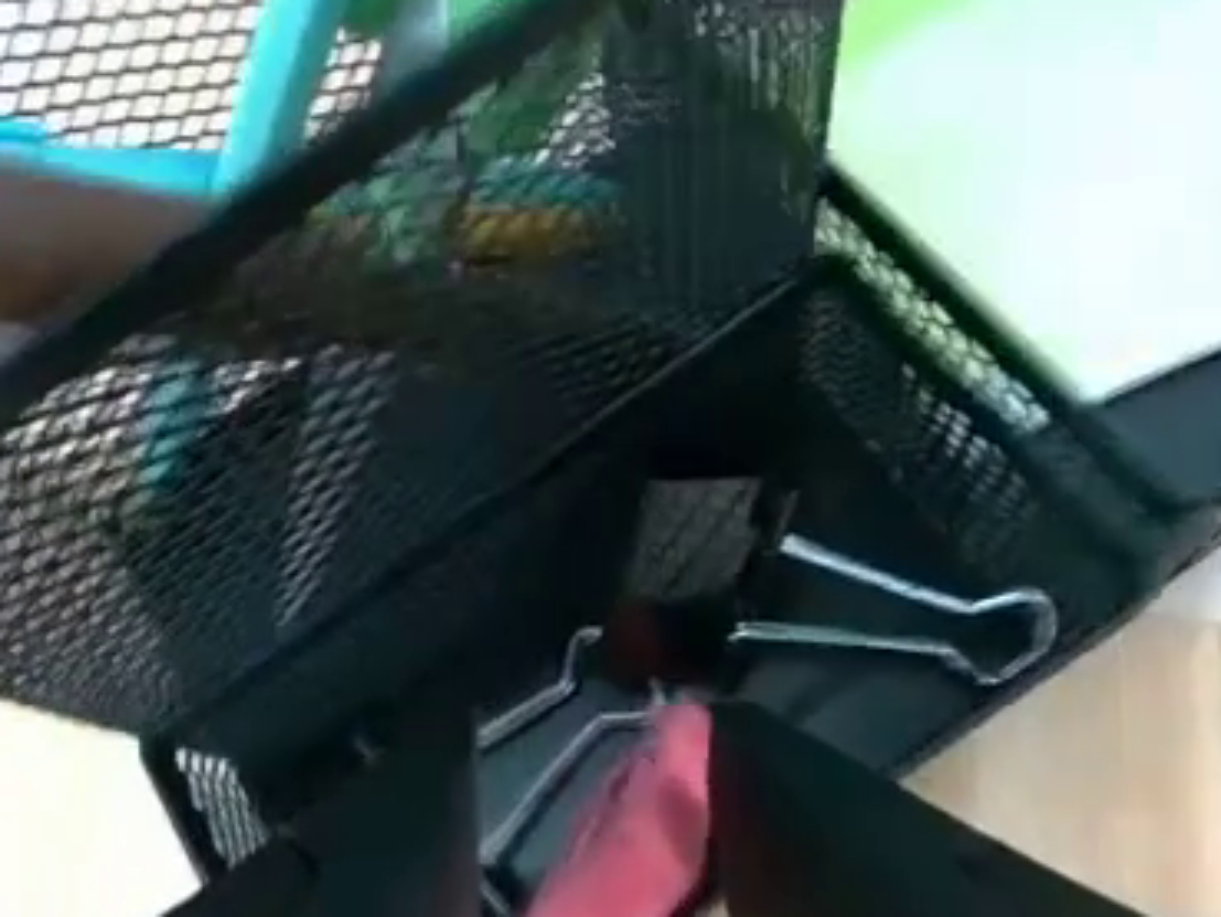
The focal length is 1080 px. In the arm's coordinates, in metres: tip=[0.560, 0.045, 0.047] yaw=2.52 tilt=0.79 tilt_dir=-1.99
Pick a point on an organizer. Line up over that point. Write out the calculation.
Organizer: at (34, 508)
Going straight down, the gripper lands at: (642, 829)
Gap right in the image ≈ -0.038 m
Gap up in the image ≈ 0.011 m
Image right, in the arm's axes = (cos(yaw), sin(yaw)) = (cos(2.52), sin(2.52)) = (-0.813, 0.582)
Image up, in the arm's axes = (-sin(yaw), cos(yaw)) = (-0.582, -0.813)
Move = gap right × image right + gap up × image up = -0.038 × (-0.813, 0.582) + 0.011 × (-0.582, -0.813) = (0.024, -0.031) m
Target = tip + move = (0.560, 0.045) + (0.024, -0.031) = (0.584, 0.014) m
Distance to move = √(0.024² + (-0.031)²) = 0.039 m
Lined up already (within 0.02 m)? 0.039 ≥ 0.02, so no
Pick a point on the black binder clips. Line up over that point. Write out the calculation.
Black binder clips: at (891, 627)
Going straight down, the gripper lands at: (642, 829)
Gap right in the image ≈ 0.036 m
Gap up in the image ≈ 0.024 m
Image right, in the arm's axes = (cos(yaw), sin(yaw)) = (cos(2.52), sin(2.52)) = (-0.813, 0.582)
Image up, in the arm's axes = (-sin(yaw), cos(yaw)) = (-0.582, -0.813)
Move = gap right × image right + gap up × image up = 0.036 × (-0.813, 0.582) + 0.024 × (-0.582, -0.813) = (-0.043, 0.001) m
Target = tip + move = (0.560, 0.045) + (-0.043, 0.001) = (0.517, 0.046) m
Distance to move = √((-0.043)² + 0.001²) = 0.043 m
Lined up already (within 0.02 m)? 0.043 ≥ 0.02, so no
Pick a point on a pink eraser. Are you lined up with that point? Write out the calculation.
Pink eraser: at (617, 865)
Going straight down, the gripper lands at: (642, 829)
Gap right in the image ≈ 0.001 m
Gap up in the image ≈ -0.012 m
Image right, in the arm's axes = (cos(yaw), sin(yaw)) = (cos(2.52), sin(2.52)) = (-0.813, 0.582)
Image up, in the arm's axes = (-sin(yaw), cos(yaw)) = (-0.582, -0.813)
Move = gap right × image right + gap up × image up = 0.001 × (-0.813, 0.582) + (-0.012) × (-0.582, -0.813) = (0.006, 0.010) m
Target = tip + move = (0.560, 0.045) + (0.006, 0.010) = (0.566, 0.055) m
Distance to move = √(0.006² + 0.010²) = 0.012 m
Lined up (within 0.02 m)? 0.012 < 0.02, so yes
